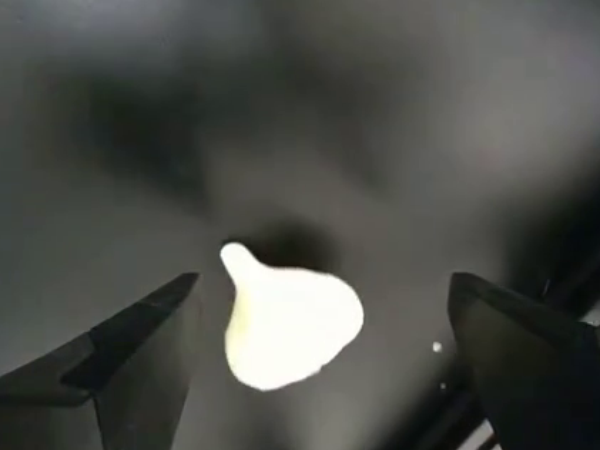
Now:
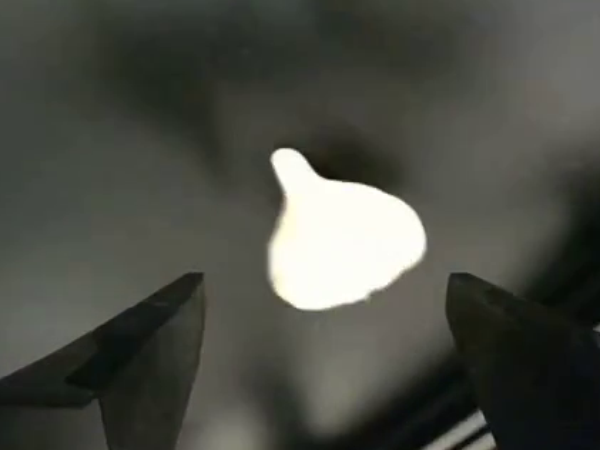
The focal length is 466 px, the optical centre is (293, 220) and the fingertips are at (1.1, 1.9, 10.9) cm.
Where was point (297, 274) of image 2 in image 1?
[253, 358]
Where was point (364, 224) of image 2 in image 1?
[305, 307]
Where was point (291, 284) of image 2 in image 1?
[247, 367]
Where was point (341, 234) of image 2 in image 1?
[287, 318]
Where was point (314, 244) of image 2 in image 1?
[264, 329]
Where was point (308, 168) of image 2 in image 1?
[253, 260]
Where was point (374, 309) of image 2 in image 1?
[333, 375]
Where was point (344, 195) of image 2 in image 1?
[287, 283]
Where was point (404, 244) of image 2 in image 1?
[342, 321]
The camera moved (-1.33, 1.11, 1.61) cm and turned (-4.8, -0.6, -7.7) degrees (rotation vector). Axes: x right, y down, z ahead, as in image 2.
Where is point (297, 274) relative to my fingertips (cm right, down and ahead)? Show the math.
In image 1: (253, 358)
Lens distortion: small
Corrected for the turn = (253, 358) rotated by (4.8, 0.6, 7.7) degrees = (244, 310)
Shift in x = 244 - 297 = -53 px
Pixels from centre = 244 - 293 = -49 px
Depth = (focal length × move right - pixels from centre × move ahead) / shift = (466 × (-1.33) - (-49) × 1.61) / (-53) = (-619.78 - (-78.89)) / (-53) = -540.89 / (-53) = 10.2 cm
Right of the camera = (x - centre x) × depth / focal length = (297 - 293) × 10.2 / 466 = 0.1 cm
Down from the camera = (y - centre y) × depth / focal length = (274 - 220) × 10.2 / 466 = 1.2 cm
From the fingertips = (right, down, depth) - fingertips = (0.1, 1.2, 10.2) - (1.1, 1.9, 10.9) = (-1.0, -0.7, -0.7) cm
Between the fingers? yes
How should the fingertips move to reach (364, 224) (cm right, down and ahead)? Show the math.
In image 1: (305, 307)
Lens distortion: small
Corrected for the turn = (305, 307) rotated by (4.8, 0.6, 7.7) degrees = (301, 268)
Shift in x = 301 - 364 = -63 px
Pixels from centre = 301 - 293 = 8 px
Depth = (focal length × move right - pixels from centre × move ahead) / shift = (466 × (-1.33) - 8 × 1.61) / (-63) = (-619.78 - 12.88) / (-63) = -632.66 / (-63) = 10.0 cm
Right of the camera = (x - centre x) × depth / focal length = (364 - 293) × 10.0 / 466 = 1.5 cm
Down from the camera = (y - centre y) × depth / focal length = (224 - 220) × 10.0 / 466 = 0.1 cm
From the fingertips = (right, down, depth) - fingertips = (1.5, 0.1, 10.0) - (1.1, 1.9, 10.9) = (0.4, -1.8, -0.9) cm
Between the fingers? no
